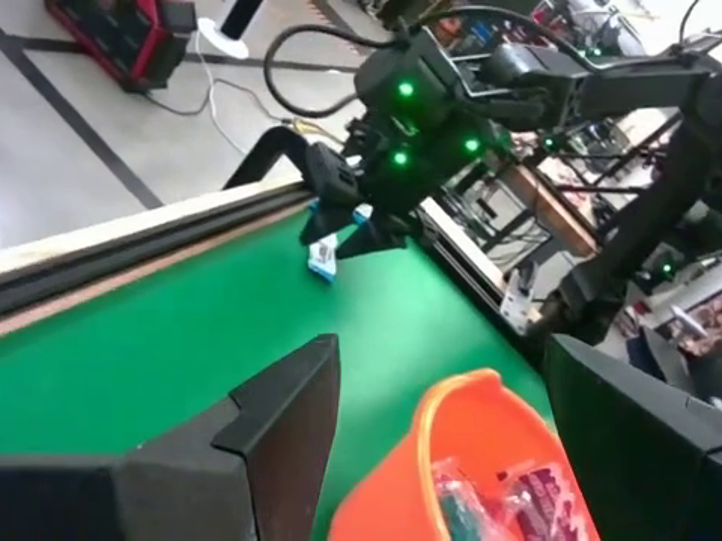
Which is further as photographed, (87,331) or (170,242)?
(170,242)

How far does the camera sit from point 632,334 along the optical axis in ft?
8.715

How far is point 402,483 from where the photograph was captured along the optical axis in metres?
0.249

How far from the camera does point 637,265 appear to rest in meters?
0.584

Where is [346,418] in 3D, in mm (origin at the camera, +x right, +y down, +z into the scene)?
(-11, 126, 415)

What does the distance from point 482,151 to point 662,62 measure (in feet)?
0.647

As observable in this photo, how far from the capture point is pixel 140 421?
0.312m

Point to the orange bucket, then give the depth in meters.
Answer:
[464, 466], 0.348 meters

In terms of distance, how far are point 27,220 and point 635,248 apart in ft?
4.830

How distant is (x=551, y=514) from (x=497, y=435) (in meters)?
0.064

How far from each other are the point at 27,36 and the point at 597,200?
2.217 m

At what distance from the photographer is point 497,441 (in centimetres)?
34.6

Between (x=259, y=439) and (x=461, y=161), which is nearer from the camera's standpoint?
(x=259, y=439)

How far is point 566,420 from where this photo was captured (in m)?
0.092

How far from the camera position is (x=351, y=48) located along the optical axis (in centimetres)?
439.8

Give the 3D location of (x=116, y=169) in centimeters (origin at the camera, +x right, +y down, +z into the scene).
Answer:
(-81.4, -34.0, 170.5)

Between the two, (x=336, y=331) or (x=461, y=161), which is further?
(x=336, y=331)

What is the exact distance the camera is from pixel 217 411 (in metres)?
0.071
